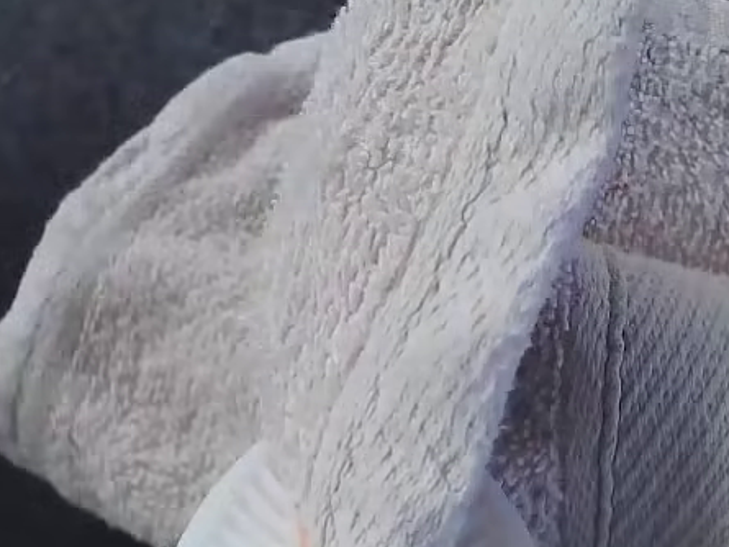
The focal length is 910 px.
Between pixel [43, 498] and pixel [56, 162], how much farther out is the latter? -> around 1.3 in
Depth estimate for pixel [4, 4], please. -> around 10.5 in
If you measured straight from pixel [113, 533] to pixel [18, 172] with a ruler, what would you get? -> around 4.2 in
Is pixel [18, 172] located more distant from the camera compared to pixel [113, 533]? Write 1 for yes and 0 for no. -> 1
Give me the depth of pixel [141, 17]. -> around 9.7 in
